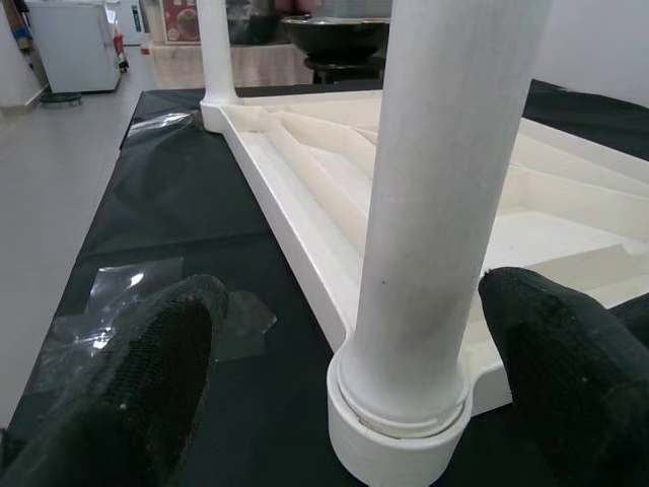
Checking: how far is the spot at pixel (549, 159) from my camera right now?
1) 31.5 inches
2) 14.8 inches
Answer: 2)
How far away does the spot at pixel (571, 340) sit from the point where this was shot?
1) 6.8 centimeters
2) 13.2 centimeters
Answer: 1)
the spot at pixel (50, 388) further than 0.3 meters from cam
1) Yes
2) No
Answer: 2)
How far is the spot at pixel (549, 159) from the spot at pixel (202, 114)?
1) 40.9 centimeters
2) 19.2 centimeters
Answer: 1)
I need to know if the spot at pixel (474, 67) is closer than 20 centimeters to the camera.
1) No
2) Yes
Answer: 2)
